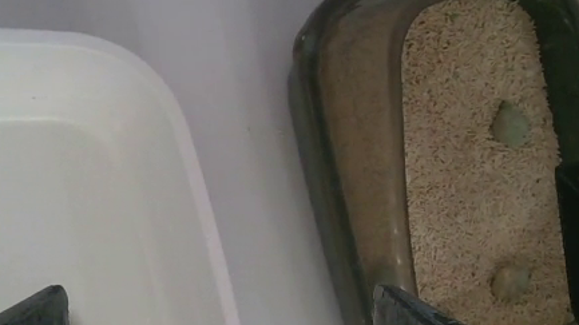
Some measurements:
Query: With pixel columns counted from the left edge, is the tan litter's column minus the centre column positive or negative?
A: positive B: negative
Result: A
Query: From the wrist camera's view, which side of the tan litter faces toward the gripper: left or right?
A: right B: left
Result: B
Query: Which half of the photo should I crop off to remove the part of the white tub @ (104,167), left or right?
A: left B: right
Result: A
